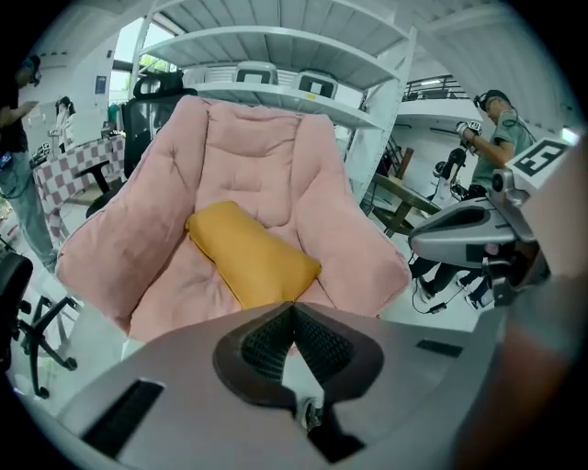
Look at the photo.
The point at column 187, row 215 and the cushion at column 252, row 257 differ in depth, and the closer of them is the cushion at column 252, row 257.
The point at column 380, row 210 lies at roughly 122.1 centimetres from the camera.
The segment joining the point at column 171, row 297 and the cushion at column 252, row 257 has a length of 18.5 centimetres.
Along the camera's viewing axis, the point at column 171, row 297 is 20.6 centimetres out.
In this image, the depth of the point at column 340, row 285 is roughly 26.1 centimetres.
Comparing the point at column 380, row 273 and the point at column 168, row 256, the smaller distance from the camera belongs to the point at column 380, row 273.
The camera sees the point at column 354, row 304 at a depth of 23.3 centimetres.
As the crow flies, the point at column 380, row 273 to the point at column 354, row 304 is 7.7 centimetres.
